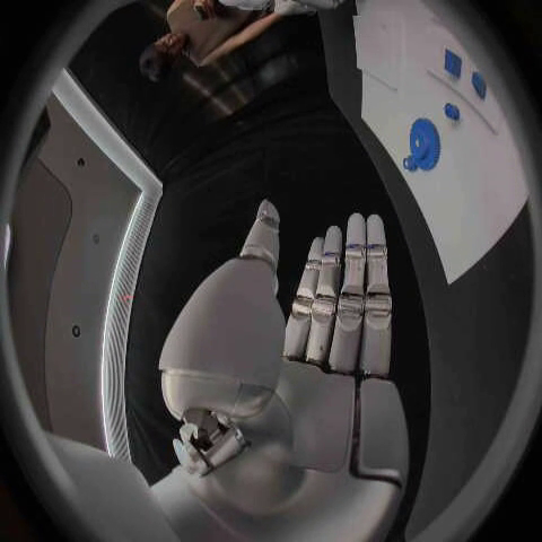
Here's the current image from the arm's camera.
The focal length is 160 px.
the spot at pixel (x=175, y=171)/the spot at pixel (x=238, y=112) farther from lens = The spot at pixel (x=175, y=171).
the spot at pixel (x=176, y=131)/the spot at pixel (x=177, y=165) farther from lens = The spot at pixel (x=177, y=165).
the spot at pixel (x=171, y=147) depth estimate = 99.4 centimetres.
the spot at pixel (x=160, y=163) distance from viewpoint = 106.4 centimetres.
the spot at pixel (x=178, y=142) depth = 98.5 centimetres.
